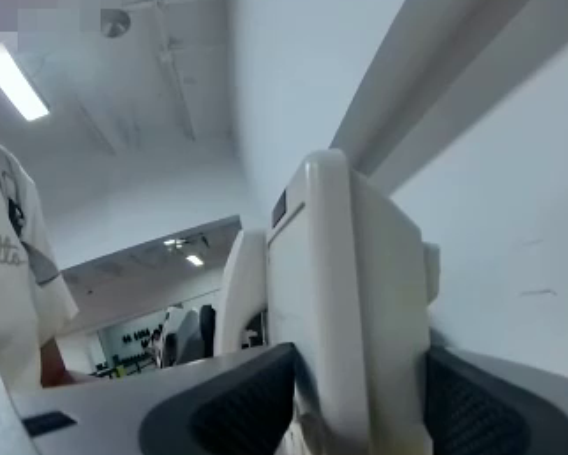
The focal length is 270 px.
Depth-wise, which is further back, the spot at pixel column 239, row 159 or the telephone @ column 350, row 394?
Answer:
That would be the spot at pixel column 239, row 159.
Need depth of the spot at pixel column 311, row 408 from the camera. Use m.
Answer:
Looks like 0.085 m.
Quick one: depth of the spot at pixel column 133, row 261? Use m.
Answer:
It's roughly 6.894 m from the lens.
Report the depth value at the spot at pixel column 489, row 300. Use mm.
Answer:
470 mm, roughly.
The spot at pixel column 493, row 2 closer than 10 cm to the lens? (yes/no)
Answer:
No
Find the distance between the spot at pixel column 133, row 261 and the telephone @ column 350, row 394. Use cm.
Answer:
They're about 792.8 cm apart.
